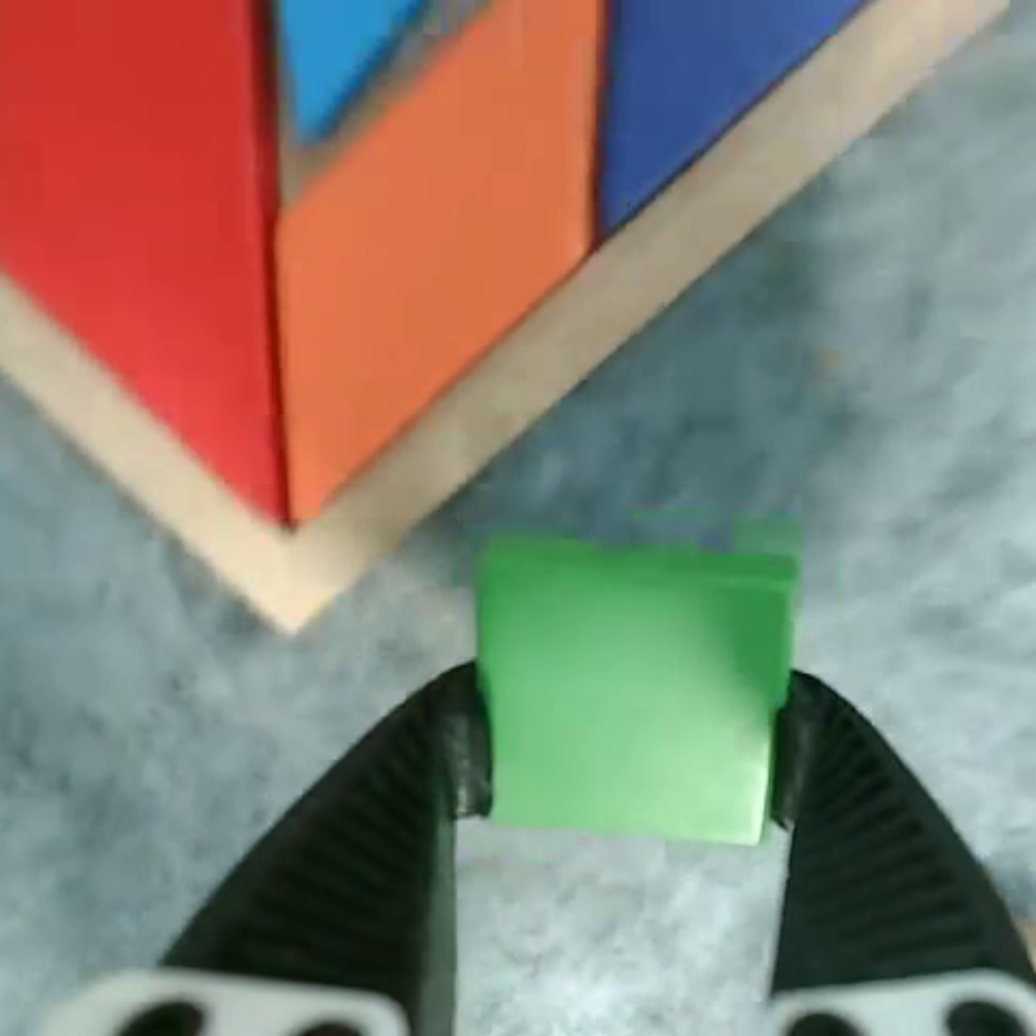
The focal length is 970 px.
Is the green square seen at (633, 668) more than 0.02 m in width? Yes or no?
yes

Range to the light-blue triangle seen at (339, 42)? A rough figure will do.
Its depth is about 10 cm.

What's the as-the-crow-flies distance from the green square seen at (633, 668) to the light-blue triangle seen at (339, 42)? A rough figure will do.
Looks like 7 cm.

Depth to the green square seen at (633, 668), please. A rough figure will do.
Approximately 11 cm.

